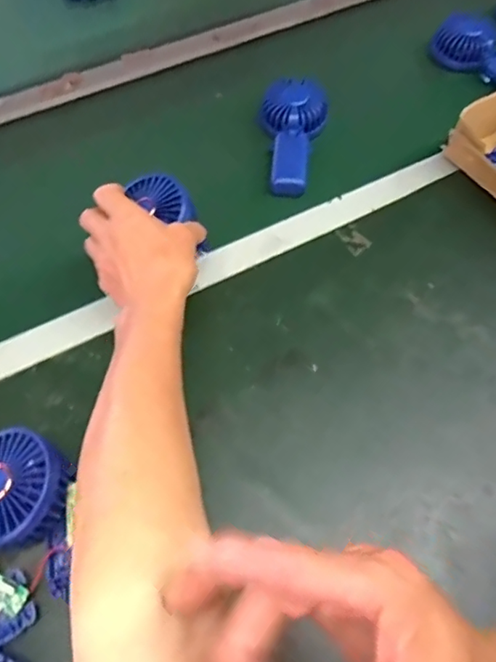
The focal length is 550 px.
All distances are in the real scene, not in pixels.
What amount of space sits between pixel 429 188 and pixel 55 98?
53.9 cm

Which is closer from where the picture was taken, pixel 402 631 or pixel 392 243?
pixel 402 631

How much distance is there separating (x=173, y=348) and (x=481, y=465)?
11.36 inches

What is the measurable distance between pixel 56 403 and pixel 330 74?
0.623 m

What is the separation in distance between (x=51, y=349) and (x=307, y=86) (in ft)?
1.570

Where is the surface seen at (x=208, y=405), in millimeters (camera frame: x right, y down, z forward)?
(-36, 69, 506)

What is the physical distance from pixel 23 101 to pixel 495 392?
2.338ft

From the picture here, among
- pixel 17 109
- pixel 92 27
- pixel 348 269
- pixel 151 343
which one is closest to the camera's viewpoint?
pixel 151 343

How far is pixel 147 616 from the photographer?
0.807ft

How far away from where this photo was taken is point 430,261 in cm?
59.0

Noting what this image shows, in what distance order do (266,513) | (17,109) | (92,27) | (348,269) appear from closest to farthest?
(266,513) → (348,269) → (17,109) → (92,27)

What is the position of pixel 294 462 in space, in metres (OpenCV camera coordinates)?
(0.039, 0.113, 0.479)

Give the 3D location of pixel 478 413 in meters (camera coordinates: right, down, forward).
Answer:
(0.210, 0.075, 0.516)

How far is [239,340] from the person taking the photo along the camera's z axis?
0.545 m

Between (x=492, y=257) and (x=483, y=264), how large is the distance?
0.53 inches

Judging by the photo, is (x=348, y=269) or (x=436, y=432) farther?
(x=348, y=269)

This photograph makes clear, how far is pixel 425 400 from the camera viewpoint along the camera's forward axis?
51.9cm

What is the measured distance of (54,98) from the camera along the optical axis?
77.7cm

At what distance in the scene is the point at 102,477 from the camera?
0.293 m

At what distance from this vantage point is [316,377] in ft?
1.709

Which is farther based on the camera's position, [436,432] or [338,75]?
[338,75]

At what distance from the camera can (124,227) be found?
1.500 ft

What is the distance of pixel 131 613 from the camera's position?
247mm
